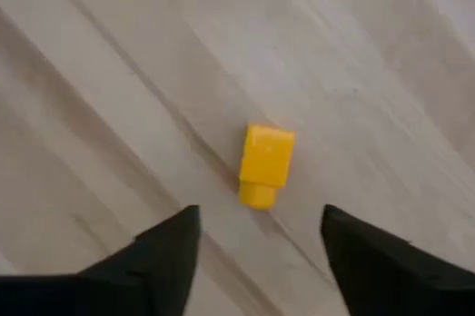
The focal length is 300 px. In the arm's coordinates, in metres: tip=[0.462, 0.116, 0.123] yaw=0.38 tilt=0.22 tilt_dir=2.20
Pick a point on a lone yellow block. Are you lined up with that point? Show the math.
Lone yellow block: pixel (264, 163)
Going straight down, the gripper lands at: (259, 171)
Error right in the picture ≈ 0.004 m
Error up in the picture ≈ 0.005 m
Picture right, in the arm's axes = (cos(yaw), sin(yaw)) = (cos(0.38), sin(0.38)) = (0.929, 0.371)
Picture up, in the arm's axes = (-sin(yaw), cos(yaw)) = (-0.371, 0.929)
Move = error right × picture right + error up × picture up = 0.004 × (0.929, 0.371) + 0.005 × (-0.371, 0.929) = (0.002, 0.006) m
Target = tip + move = (0.462, 0.116) + (0.002, 0.006) = (0.464, 0.122) m
Distance to move = √(0.002² + 0.006²) = 0.006 m
Lined up (within 0.02 m)? 0.006 < 0.02, so yes
